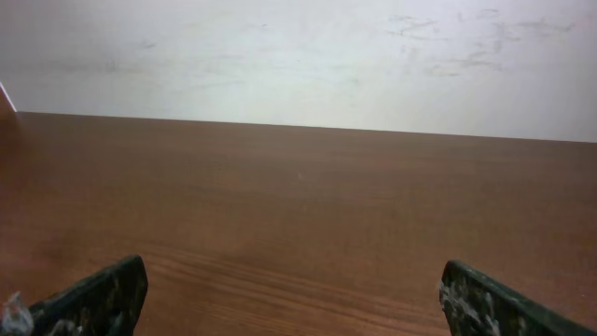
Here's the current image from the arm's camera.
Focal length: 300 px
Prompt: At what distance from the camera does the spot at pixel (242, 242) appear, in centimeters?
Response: Estimated at 35.7 cm.

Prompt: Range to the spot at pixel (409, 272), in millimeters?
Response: Close to 306 mm.

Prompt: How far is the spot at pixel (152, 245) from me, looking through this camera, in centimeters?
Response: 36.0 cm from the camera.

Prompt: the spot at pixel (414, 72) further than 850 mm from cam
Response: no

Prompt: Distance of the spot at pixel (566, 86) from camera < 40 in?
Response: yes

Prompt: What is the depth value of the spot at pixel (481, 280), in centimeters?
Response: The camera is 7.8 cm from the spot at pixel (481, 280).

